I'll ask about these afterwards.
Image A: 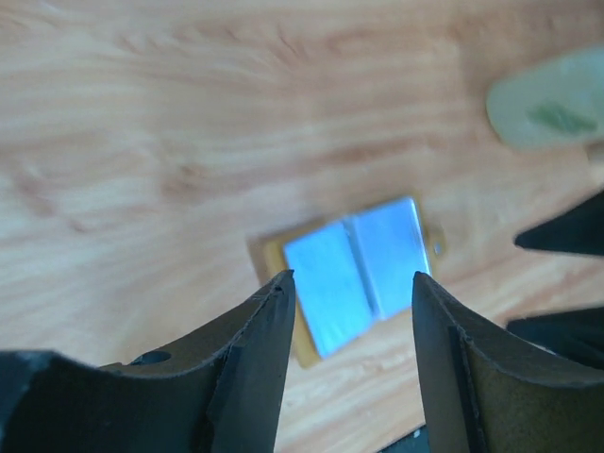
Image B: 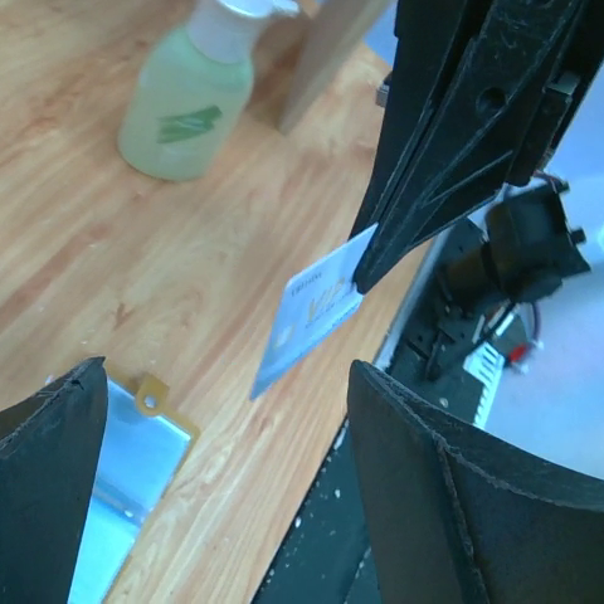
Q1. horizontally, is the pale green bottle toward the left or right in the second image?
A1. left

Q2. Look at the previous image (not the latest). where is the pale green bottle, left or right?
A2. right

